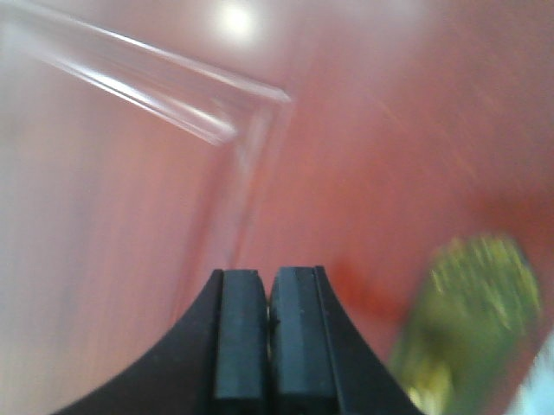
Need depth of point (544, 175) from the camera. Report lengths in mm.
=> The camera is separated from point (544, 175) by 189 mm.
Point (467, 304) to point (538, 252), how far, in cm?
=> The distance from point (467, 304) to point (538, 252) is 4.0 cm.
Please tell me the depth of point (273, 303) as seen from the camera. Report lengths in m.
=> The range from the camera to point (273, 303) is 0.099 m.
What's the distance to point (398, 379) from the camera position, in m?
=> Point (398, 379) has a depth from the camera of 0.220 m.
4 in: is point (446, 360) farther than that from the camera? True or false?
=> true
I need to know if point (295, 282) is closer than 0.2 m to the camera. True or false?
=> true
